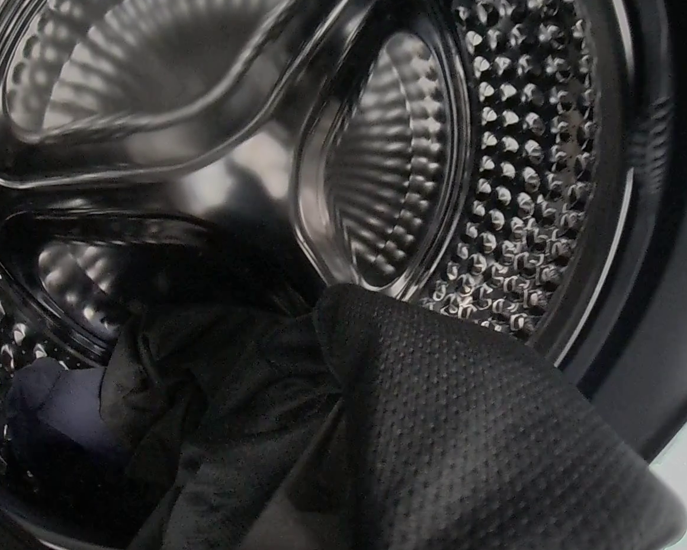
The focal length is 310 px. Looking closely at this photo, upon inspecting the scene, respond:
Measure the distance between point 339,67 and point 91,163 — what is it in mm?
202

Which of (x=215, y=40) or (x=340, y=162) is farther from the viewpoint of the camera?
(x=340, y=162)

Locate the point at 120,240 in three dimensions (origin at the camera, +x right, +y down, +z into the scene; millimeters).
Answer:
(-177, -22, 214)

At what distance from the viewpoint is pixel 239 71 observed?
0.597 feet

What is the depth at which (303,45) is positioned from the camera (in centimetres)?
18.8

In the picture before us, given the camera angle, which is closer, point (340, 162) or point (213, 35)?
point (213, 35)

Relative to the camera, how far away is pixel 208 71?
0.177 meters

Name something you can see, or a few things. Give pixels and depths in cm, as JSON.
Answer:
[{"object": "drum", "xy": [160, 41], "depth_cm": 16.1}]

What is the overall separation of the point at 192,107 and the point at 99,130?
0.073 metres

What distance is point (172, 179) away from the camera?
7.94 inches

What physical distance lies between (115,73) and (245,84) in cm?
9.7

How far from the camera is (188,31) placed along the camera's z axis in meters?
0.164

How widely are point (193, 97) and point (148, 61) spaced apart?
45mm

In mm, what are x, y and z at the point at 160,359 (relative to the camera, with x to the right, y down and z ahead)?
(-108, 52, 168)

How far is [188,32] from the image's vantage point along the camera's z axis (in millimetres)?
164

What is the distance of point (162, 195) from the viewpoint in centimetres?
20.5

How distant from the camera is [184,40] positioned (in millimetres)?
166
